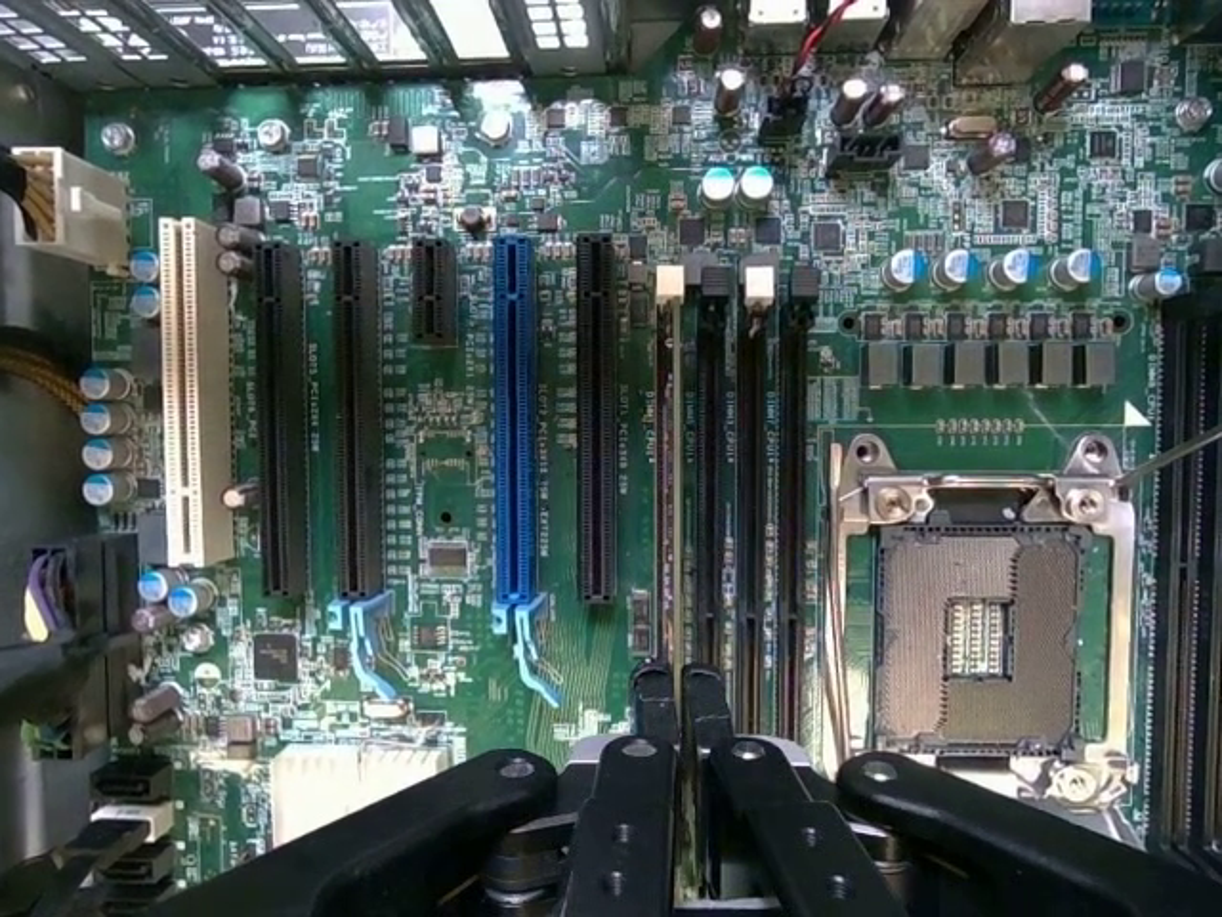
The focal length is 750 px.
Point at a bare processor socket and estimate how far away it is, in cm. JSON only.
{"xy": [984, 633], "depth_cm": 18.8}
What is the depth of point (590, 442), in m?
0.188
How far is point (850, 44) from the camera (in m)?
0.181
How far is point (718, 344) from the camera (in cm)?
18.6
